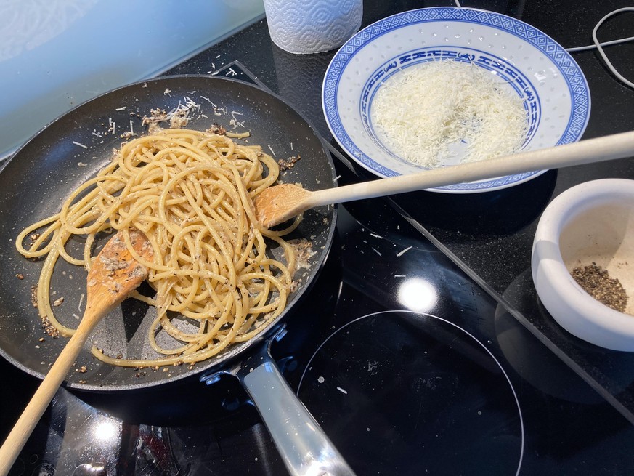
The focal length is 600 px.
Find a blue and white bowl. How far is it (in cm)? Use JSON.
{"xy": [454, 42], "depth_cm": 57.4}
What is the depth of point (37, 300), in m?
0.47
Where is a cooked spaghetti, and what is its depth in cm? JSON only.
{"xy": [181, 240], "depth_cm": 47.9}
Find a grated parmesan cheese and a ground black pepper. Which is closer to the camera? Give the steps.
Grated parmesan cheese: pixel (448, 114), depth ~ 52.3 cm
Ground black pepper: pixel (601, 286), depth ~ 43.3 cm
Compare the depths: 43.3 < 52.3
Answer: ground black pepper
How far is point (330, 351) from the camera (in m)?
0.45
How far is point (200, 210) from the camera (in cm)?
48.2
